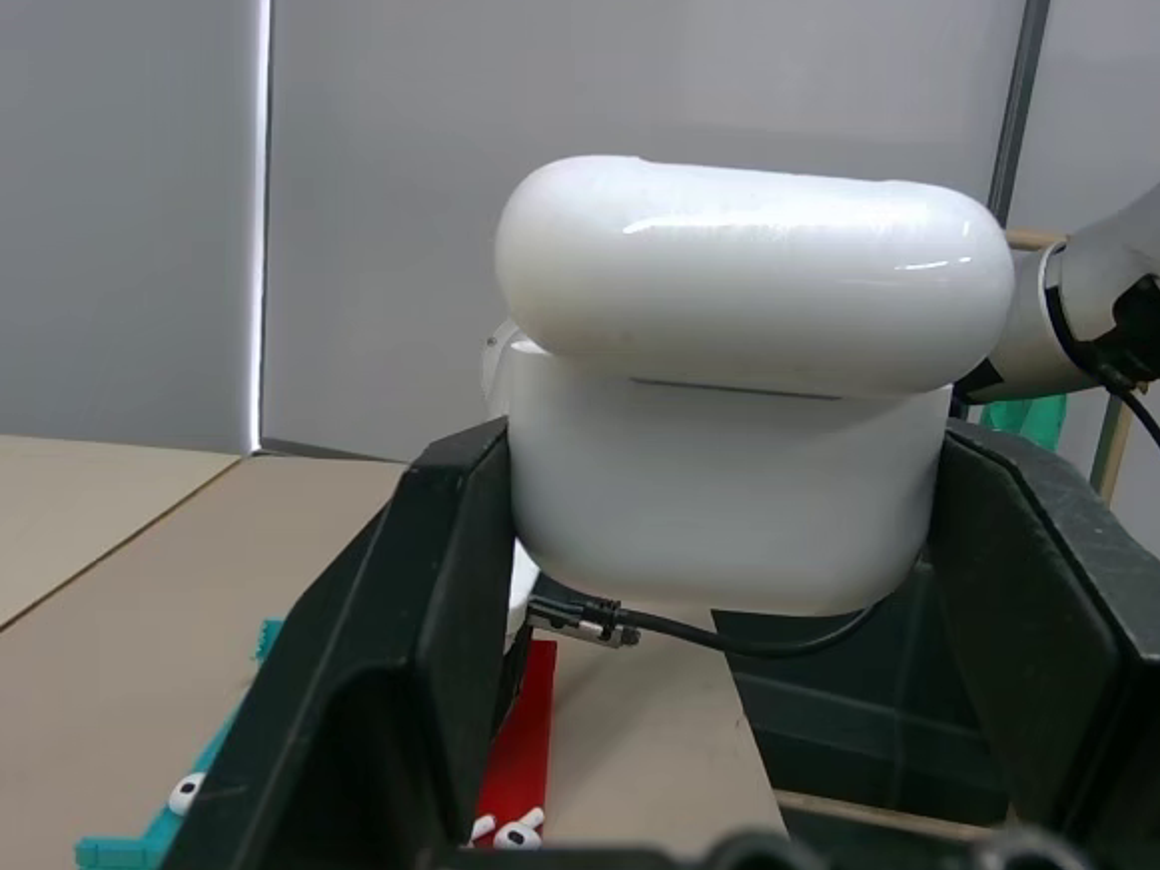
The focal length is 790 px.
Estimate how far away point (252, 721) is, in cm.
6.1
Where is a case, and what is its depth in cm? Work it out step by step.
Position in the image: (739, 404)
Endpoints: (723, 610), (762, 172)
Apparent span = √((762 − 723)² + (610 − 172)²) = 440 px
Real span ≈ 4.9 cm
Distance from the camera = focal length × real span / apparent span = 790 × 4.9 / 440 = 8.8 cm
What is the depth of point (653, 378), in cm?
8.3
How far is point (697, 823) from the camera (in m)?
0.305
